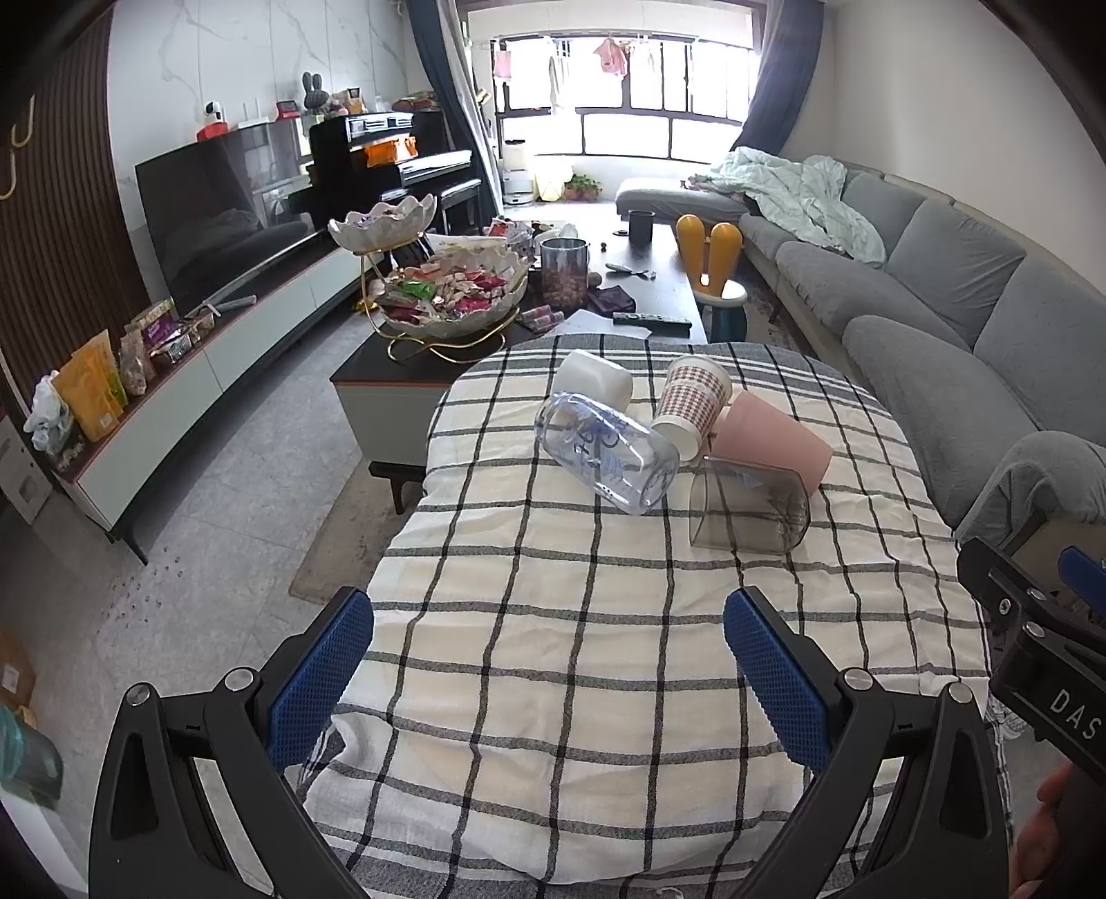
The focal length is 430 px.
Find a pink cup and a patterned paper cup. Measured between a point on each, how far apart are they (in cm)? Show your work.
Pink cup: at (754, 435), depth ≈ 34.8 cm
Patterned paper cup: at (689, 407), depth ≈ 37.9 cm
Difference in the image plane ≈ 5.9 cm
Depth difference = 37.9 − 34.8 = 3.1 cm
Total distance = √(difference in the image plane² + depth difference²) = √(5.9² + 3.1²) = 6.7 cm
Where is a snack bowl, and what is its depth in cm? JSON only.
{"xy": [389, 226], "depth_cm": 56.1}
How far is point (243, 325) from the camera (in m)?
1.227
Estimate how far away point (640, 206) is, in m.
2.112
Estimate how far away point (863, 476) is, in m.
0.376
